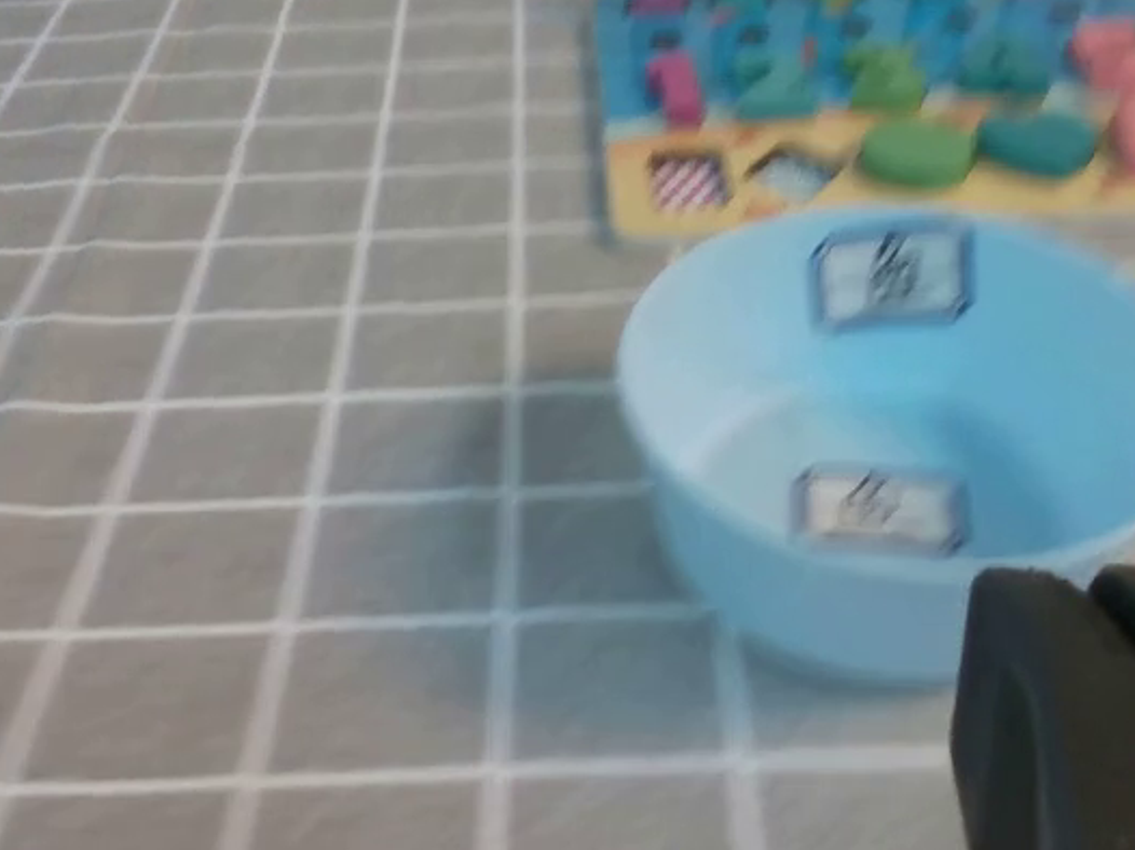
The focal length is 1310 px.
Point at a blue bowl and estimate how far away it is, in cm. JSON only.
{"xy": [885, 404], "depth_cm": 34.5}
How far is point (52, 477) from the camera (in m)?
0.345
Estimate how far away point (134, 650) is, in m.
0.298
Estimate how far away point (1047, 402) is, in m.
0.322
